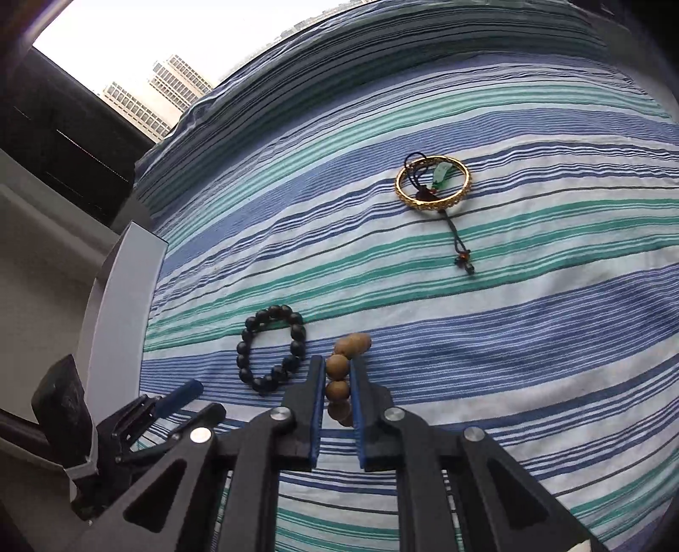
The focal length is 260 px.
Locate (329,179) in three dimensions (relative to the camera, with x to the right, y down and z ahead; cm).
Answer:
(-1.5, -12.0, 26.9)

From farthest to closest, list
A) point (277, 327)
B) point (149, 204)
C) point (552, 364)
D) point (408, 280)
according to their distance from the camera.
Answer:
point (149, 204) > point (277, 327) > point (408, 280) > point (552, 364)

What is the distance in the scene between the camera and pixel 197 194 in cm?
46.9

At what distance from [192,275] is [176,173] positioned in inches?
13.67

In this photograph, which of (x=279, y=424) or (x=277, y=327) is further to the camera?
(x=277, y=327)

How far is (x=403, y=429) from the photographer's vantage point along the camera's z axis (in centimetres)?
6.9

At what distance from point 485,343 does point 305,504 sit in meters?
0.162

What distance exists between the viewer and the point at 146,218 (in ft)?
2.016

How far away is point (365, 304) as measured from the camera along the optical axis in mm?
185

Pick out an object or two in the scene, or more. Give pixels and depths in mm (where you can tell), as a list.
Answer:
- corded green pendant (442, 174): 198 mm
- gold bangle (424, 200)
- black bracelet (244, 346)
- brown bracelet (352, 343)

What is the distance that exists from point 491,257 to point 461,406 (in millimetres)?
98

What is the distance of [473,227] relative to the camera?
0.170 meters

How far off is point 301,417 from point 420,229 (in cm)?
15.9

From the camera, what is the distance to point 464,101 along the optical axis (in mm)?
236

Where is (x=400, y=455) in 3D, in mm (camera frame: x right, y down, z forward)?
(16, 47, 62)

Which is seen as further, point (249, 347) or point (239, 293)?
point (239, 293)

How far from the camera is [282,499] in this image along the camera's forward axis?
0.143m

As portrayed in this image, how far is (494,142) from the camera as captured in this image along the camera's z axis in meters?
0.191
